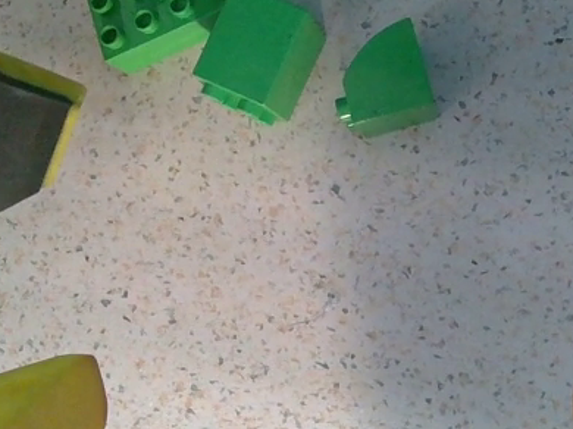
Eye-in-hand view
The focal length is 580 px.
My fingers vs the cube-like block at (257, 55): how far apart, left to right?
2.8 cm left
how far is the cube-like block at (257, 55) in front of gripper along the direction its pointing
Roughly 13.8 cm
